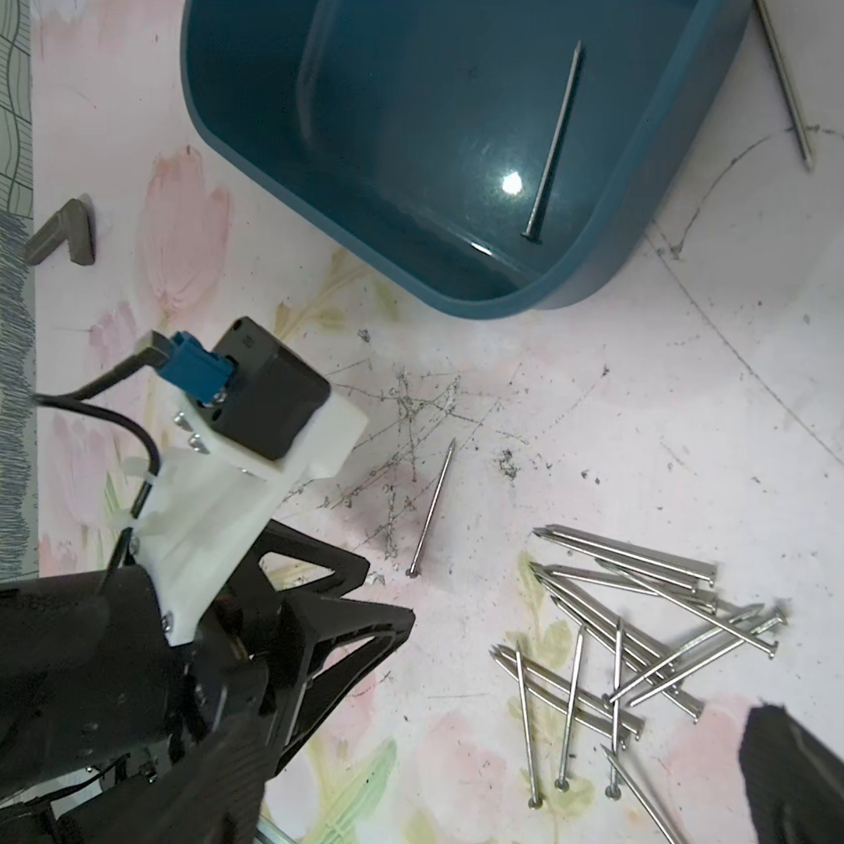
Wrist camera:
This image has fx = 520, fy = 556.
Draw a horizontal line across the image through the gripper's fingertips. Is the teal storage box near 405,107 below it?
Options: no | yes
no
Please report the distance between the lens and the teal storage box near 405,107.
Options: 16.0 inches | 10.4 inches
10.4 inches
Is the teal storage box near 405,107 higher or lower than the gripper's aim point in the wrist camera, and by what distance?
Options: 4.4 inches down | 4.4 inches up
4.4 inches up
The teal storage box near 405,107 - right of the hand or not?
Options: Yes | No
No
